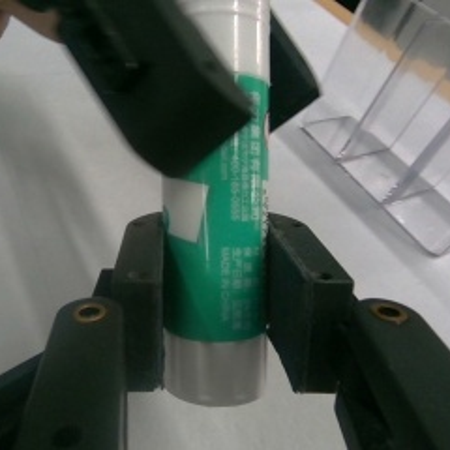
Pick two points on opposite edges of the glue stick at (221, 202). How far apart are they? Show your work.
Actual span ≈ 2.3 cm
Edge pixels: (163, 202), (265, 203)
Span in pixels = √((265 − 163)² + (203 − 202)²) = 102 px
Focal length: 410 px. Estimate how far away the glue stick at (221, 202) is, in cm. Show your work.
Depth = focal length × actual span / span in pixels = 410 × 2.3 / 102 = 9.2 cm
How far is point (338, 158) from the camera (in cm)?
27.1
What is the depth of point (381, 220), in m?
0.245
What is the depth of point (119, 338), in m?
0.064
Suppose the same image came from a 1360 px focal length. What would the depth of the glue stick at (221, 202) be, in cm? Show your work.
Depth = focal length × actual span / span in pixels = 1360 × 2.3 / 102 = 30.7 cm
